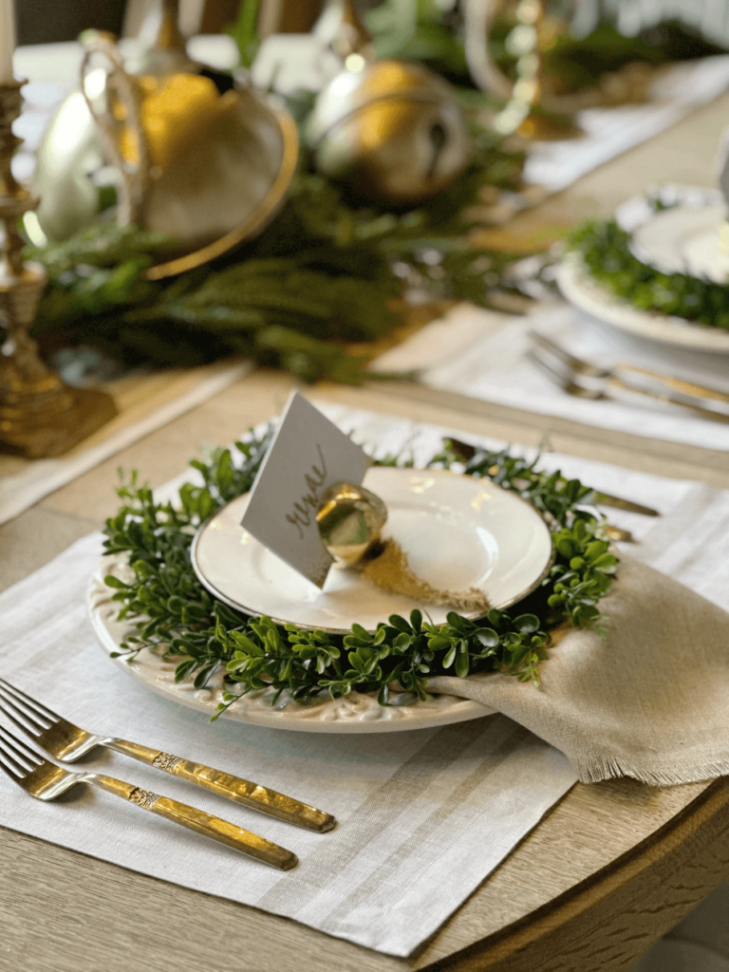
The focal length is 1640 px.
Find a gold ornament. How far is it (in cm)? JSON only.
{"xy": [377, 554], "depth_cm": 91.7}
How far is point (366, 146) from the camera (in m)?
1.534
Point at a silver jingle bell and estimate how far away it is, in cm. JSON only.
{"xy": [390, 131], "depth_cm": 152.2}
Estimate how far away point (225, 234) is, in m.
1.354
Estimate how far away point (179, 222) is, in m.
1.325
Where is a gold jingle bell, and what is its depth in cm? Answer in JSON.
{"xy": [350, 522], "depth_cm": 89.6}
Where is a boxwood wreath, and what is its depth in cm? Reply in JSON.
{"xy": [353, 652], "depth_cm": 83.3}
